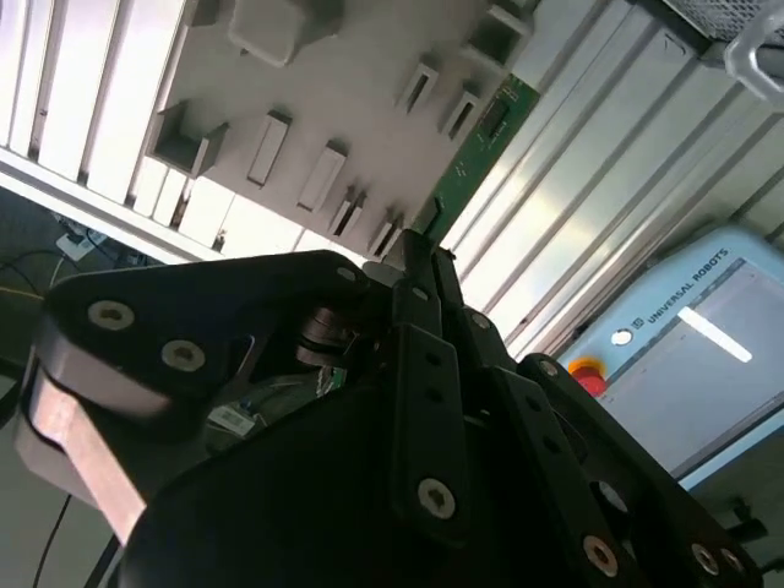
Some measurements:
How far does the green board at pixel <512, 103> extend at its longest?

5.8 cm.

